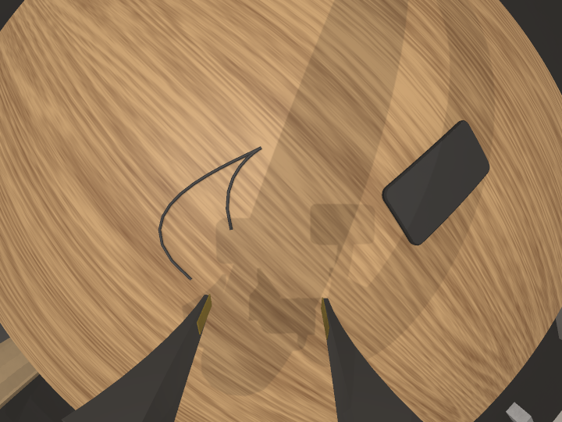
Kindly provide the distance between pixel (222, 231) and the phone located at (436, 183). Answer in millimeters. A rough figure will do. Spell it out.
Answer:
Two hundred twenty-five millimetres
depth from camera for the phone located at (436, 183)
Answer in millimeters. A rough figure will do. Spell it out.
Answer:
Two hundred forty-five millimetres
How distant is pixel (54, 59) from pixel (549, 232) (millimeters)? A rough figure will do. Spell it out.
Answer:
Seven hundred eighty-six millimetres
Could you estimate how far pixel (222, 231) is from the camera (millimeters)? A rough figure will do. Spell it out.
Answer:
Two hundred forty-two millimetres
